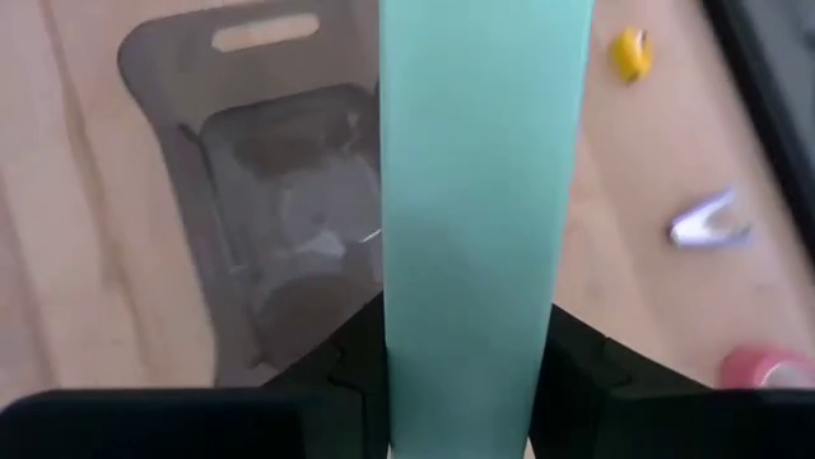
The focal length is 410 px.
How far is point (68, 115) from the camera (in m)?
0.253
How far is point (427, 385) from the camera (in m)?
0.074
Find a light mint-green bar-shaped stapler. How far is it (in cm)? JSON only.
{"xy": [481, 64], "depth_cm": 5.6}
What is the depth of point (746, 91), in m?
0.352
